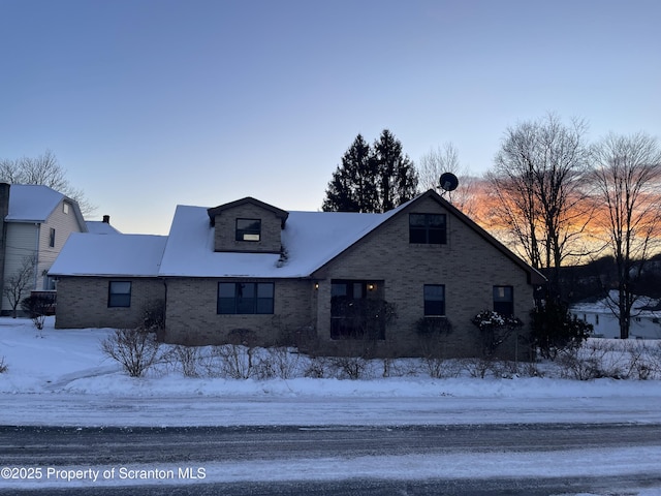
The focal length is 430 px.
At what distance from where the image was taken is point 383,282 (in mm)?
19281

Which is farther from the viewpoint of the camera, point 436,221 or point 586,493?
point 436,221

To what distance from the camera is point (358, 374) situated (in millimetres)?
12320

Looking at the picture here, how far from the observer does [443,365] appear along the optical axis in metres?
13.7

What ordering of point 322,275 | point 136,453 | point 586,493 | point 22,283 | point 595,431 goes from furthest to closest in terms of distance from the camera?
point 22,283 → point 322,275 → point 595,431 → point 136,453 → point 586,493

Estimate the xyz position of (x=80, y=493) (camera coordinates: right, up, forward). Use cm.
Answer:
(-285, -279, 495)

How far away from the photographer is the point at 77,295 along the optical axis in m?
22.6

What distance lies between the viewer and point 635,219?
35.2 m

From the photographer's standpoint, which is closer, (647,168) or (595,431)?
(595,431)

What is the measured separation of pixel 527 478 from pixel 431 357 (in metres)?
7.42

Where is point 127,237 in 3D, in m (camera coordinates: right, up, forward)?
(-12.25, 0.65, 26.22)

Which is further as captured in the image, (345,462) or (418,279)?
(418,279)

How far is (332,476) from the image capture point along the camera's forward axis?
18.5ft

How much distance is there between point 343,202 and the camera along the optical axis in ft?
156

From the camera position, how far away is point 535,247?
3450 cm

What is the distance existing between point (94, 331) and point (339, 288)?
1233 cm

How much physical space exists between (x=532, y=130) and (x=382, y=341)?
24025mm

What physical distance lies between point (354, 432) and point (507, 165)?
1255 inches

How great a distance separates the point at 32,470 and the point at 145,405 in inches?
140

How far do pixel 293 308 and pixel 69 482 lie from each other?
15.4 metres

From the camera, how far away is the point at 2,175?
46.2 m

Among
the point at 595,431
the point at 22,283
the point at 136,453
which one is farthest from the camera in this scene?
the point at 22,283

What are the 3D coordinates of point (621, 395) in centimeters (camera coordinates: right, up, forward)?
(770, -390, 1151)
